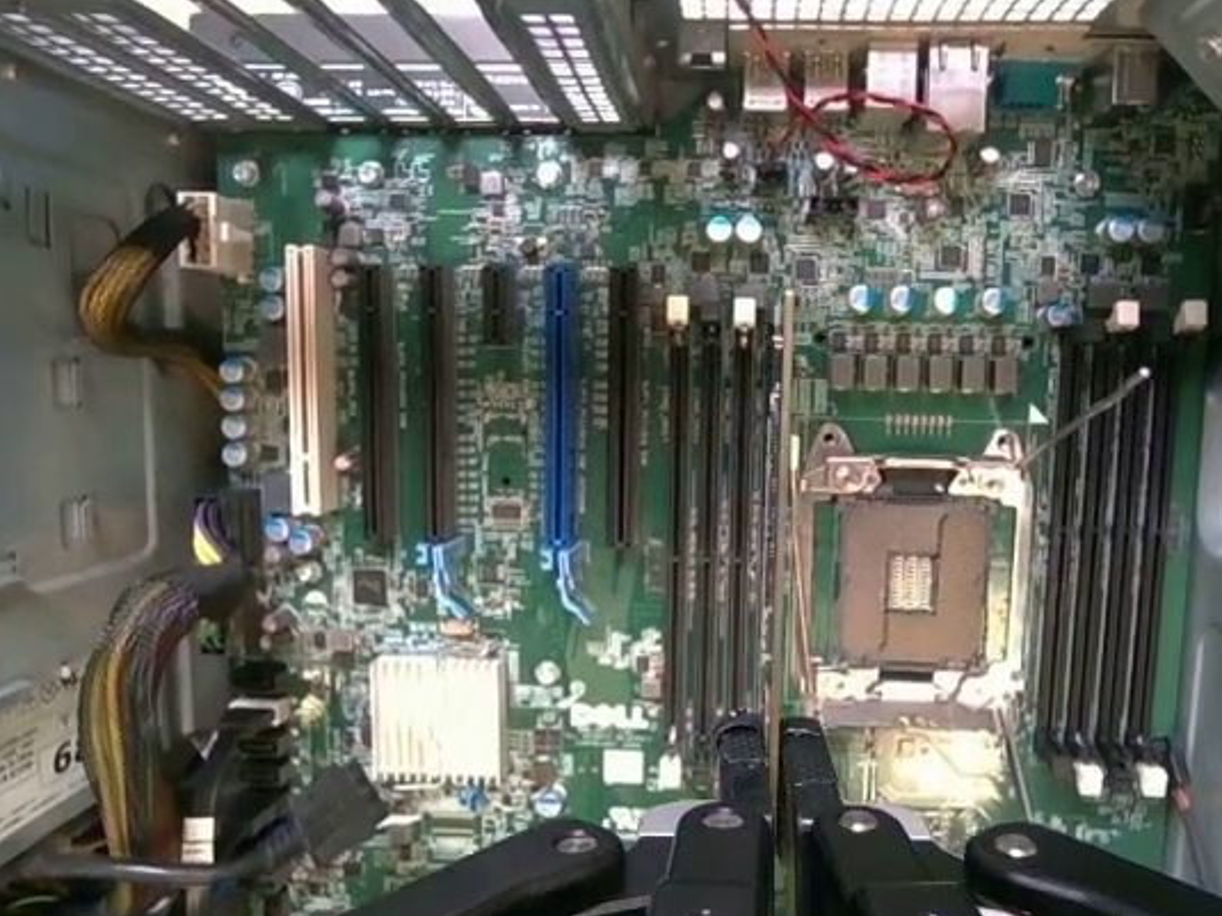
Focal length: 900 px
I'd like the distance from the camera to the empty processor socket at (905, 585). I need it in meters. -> About 0.296 m.
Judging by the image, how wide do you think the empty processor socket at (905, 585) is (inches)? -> About 1.9 in.
